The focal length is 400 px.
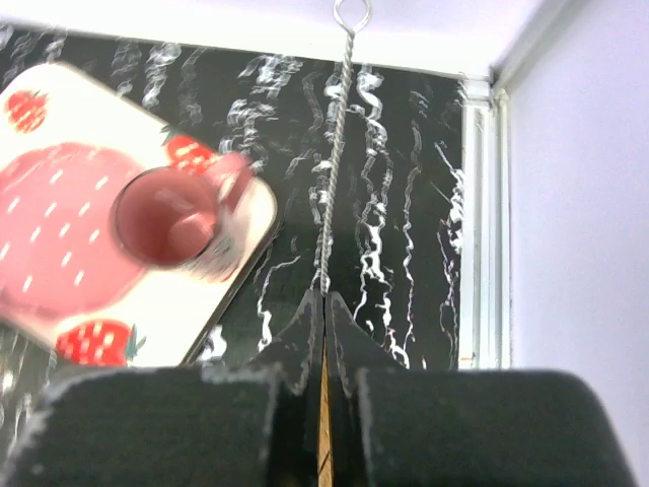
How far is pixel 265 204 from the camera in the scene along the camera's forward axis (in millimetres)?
435

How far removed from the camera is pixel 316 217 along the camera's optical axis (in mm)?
447

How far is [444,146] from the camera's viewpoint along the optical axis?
0.47 m

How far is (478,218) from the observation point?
457mm

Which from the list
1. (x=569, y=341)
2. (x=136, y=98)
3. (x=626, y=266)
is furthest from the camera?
(x=136, y=98)

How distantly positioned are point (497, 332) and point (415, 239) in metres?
0.13

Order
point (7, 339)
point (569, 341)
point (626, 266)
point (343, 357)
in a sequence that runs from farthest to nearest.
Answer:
1. point (7, 339)
2. point (569, 341)
3. point (626, 266)
4. point (343, 357)

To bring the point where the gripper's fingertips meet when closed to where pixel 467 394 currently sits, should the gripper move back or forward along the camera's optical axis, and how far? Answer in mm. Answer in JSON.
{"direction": "back", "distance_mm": 117}

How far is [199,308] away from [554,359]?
1.159ft

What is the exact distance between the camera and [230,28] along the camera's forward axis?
19.62 inches

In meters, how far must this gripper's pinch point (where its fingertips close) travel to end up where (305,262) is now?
0.29

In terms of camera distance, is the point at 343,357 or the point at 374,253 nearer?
the point at 343,357

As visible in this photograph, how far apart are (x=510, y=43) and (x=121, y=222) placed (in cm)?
48.3

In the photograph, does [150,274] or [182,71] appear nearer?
[150,274]

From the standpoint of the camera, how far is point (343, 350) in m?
0.09

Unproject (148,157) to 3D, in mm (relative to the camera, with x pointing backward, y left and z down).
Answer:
(-448, 204, -102)

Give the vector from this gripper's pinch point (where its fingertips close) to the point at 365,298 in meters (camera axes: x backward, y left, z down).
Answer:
(-0.280, -0.042, 0.035)

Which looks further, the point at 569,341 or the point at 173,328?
the point at 173,328

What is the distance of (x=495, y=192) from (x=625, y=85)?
0.566ft

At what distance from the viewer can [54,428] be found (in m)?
0.03

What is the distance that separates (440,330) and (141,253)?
30.3 centimetres

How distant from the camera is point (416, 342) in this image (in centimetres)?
42.1

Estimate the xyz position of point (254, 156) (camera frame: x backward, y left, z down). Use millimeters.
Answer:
(-460, 86, -105)

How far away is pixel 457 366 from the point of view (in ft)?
1.37

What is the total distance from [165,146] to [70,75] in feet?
0.48

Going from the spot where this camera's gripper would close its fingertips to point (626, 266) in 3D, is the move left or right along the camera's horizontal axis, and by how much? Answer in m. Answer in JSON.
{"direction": "right", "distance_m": 0.231}

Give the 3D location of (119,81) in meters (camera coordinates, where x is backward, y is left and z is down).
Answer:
(-0.474, 0.253, -0.200)
